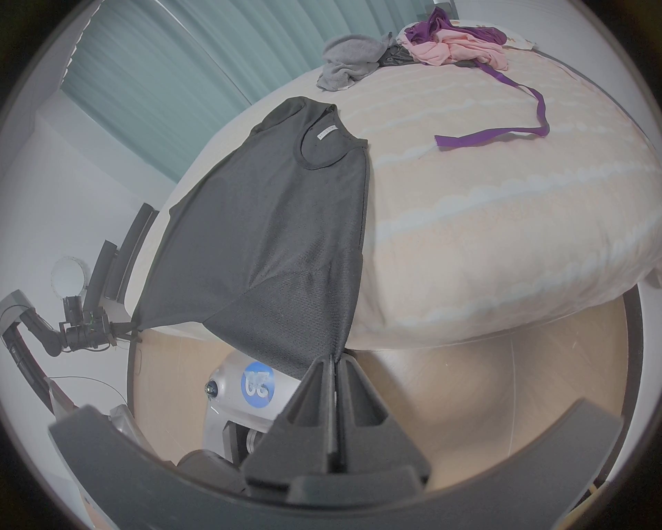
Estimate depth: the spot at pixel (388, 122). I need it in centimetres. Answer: 18.3 cm
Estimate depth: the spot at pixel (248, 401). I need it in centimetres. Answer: 28.4 cm
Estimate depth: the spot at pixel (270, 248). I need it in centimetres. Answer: 16.8 cm
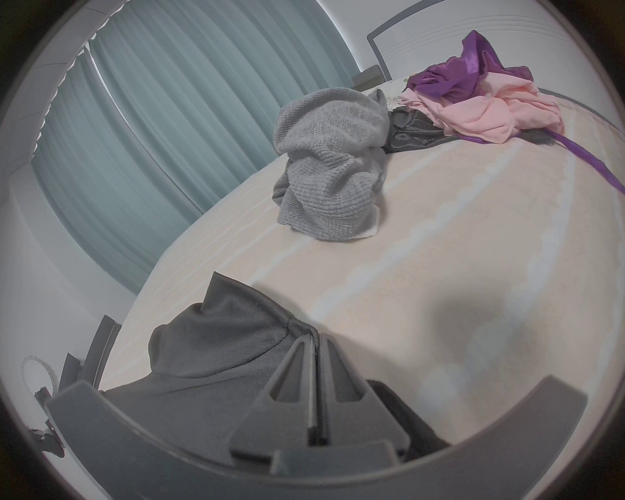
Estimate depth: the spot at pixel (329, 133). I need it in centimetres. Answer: 13.1 cm
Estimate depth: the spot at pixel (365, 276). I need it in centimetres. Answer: 10.9 cm
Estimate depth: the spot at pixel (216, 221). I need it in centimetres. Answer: 52.0 cm
